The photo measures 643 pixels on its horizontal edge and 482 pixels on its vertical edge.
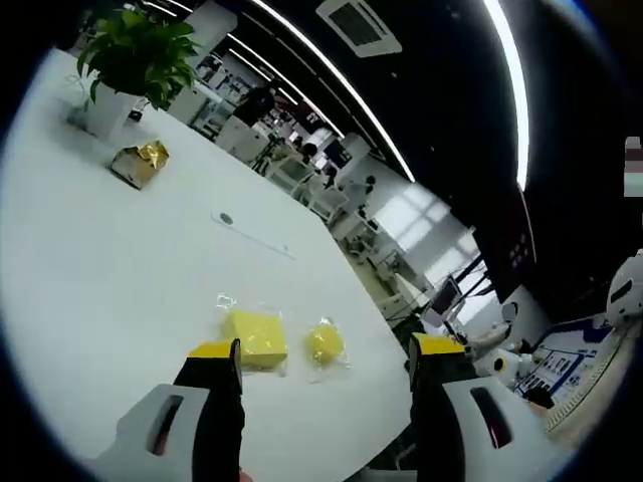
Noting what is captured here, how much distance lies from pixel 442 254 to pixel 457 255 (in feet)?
1.255

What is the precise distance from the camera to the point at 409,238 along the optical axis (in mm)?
5117

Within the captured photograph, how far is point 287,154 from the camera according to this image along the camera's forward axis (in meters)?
2.543

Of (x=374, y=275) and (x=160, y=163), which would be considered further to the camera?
(x=374, y=275)

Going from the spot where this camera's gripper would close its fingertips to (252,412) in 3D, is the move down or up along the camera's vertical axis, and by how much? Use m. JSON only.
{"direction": "down", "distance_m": 0.169}

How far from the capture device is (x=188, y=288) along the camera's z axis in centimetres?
27.2

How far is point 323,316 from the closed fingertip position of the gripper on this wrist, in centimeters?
41.5

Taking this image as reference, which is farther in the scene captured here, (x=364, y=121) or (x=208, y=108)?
(x=364, y=121)

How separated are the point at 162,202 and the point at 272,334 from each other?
13.46 inches

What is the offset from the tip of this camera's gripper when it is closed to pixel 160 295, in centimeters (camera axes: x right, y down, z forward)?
(-22.4, 2.4, 9.6)

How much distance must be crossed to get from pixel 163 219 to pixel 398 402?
0.695 metres

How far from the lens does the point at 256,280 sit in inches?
16.83

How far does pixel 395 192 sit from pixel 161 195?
617.0 cm

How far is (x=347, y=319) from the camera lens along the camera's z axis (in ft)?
1.954

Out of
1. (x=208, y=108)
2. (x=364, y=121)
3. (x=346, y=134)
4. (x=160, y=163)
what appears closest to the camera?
(x=160, y=163)

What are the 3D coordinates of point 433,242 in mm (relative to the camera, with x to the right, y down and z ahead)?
(2640, 30, 4740)

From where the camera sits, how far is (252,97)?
82.52 inches

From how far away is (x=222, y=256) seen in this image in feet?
1.288

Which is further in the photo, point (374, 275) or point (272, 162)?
point (374, 275)

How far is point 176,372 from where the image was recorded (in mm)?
165

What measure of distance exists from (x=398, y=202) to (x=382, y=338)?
5544mm

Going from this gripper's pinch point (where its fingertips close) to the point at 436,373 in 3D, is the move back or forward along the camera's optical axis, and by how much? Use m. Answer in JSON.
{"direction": "back", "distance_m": 0.059}

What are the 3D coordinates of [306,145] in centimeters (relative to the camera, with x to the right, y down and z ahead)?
(-24.7, -127.3, 261.2)

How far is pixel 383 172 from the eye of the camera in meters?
6.401

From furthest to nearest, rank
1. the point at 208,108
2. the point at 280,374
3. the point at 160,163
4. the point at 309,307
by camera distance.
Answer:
the point at 208,108 → the point at 309,307 → the point at 160,163 → the point at 280,374

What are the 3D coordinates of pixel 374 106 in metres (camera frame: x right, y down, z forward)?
(1.051, -2.903, 3.856)

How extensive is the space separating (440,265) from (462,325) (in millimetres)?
1518
